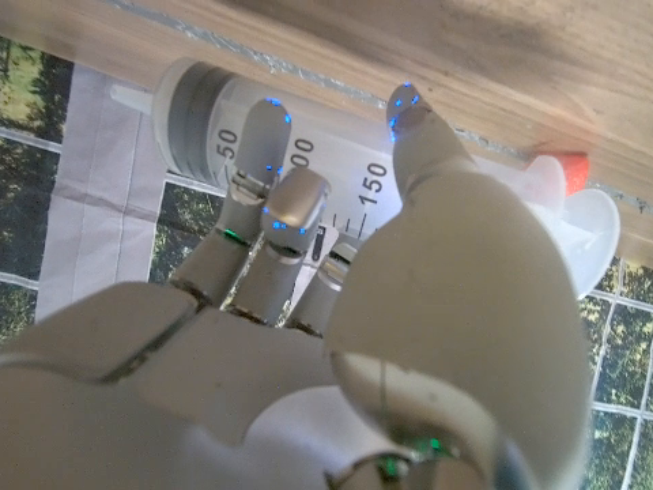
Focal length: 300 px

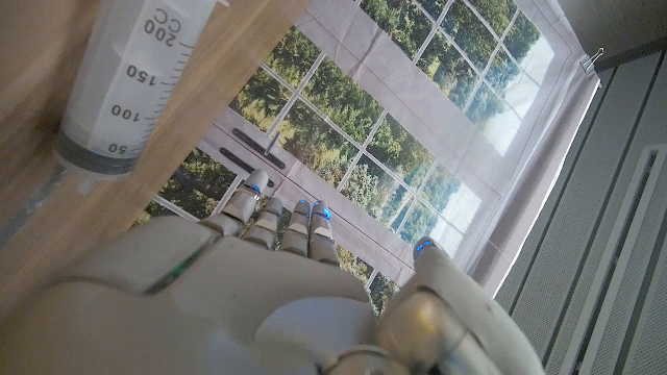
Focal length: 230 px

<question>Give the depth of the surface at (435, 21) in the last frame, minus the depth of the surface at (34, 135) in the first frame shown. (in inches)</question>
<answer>5.5 in</answer>
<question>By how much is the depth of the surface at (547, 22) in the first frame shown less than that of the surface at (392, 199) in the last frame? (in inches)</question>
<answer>19.3 in</answer>
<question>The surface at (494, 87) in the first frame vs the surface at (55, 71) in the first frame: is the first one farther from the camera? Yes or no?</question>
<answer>no</answer>
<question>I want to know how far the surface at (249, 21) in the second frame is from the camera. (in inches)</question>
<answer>13.1 in</answer>
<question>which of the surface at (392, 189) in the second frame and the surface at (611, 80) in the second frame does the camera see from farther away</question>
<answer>the surface at (611, 80) in the second frame</answer>
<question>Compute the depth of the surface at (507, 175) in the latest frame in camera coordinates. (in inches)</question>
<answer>28.3 in</answer>
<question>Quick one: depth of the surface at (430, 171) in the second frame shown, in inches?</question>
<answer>25.2 in</answer>
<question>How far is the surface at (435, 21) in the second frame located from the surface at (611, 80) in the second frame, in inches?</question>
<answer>65.4 in</answer>
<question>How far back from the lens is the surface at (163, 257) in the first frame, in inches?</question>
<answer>20.1 in</answer>
